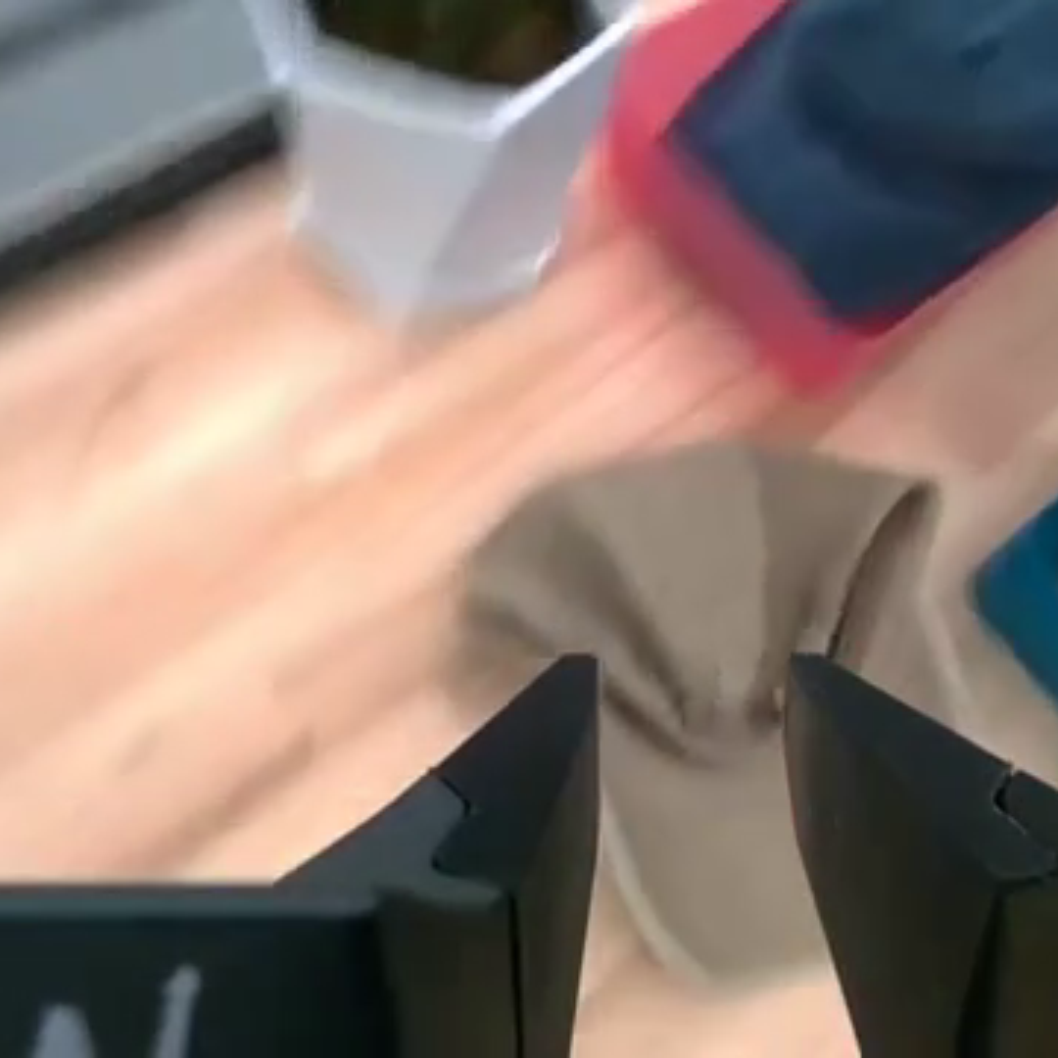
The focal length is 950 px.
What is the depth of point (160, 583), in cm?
39.5
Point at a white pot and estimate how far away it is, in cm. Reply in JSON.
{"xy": [436, 160], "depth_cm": 34.6}
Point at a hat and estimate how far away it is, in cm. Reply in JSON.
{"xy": [703, 559], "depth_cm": 39.9}
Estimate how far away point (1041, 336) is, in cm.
51.0
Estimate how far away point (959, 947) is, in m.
0.065
